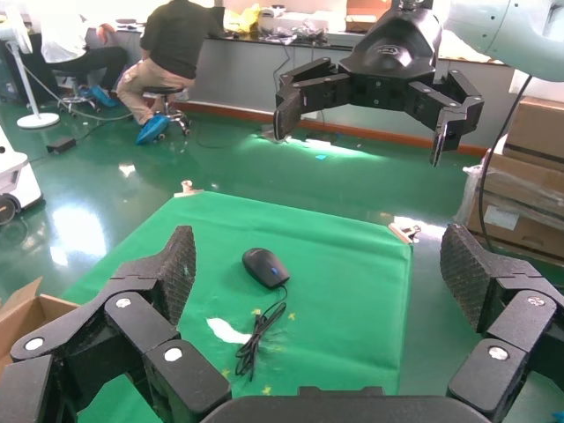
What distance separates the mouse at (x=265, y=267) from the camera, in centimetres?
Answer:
70.2cm
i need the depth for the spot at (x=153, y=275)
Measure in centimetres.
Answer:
12.1cm
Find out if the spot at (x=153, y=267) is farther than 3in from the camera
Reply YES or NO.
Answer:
YES
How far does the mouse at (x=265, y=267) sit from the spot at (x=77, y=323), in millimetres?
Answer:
606mm
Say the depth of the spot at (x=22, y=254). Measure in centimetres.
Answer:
167.9cm
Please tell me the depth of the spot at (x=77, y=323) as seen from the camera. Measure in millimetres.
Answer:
101mm
